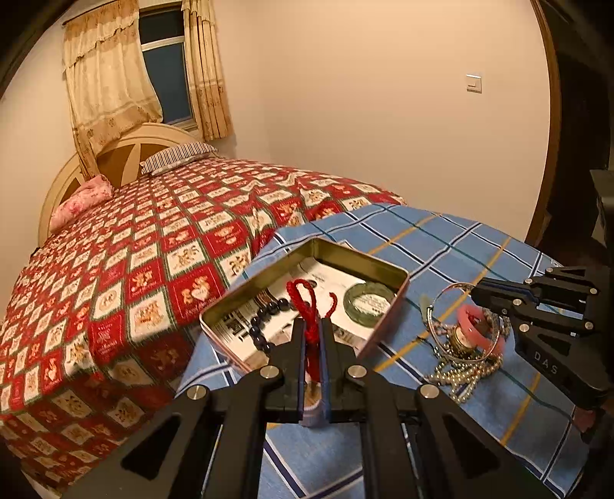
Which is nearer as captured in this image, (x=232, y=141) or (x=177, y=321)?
(x=177, y=321)

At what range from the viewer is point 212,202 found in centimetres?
66.5

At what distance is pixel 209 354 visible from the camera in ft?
0.752

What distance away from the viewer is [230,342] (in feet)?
0.781

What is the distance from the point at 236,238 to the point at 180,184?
79.8 centimetres

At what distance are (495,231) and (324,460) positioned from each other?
1.603 ft

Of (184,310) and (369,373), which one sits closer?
(369,373)

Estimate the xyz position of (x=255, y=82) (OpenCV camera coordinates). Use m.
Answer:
(-0.546, -1.848, 1.823)

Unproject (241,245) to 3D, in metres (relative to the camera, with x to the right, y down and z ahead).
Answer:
(-0.127, -0.036, 0.428)

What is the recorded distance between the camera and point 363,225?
1.392 feet

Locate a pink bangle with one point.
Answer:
(480, 330)

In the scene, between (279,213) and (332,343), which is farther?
(279,213)

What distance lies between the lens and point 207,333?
0.204 meters

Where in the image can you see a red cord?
[309, 307]

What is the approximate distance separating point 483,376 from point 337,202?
0.464 meters

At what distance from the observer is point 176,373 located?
344mm

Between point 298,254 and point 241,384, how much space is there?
25.7cm

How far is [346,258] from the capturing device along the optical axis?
1.037 ft

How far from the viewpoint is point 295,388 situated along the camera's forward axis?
7.4 cm
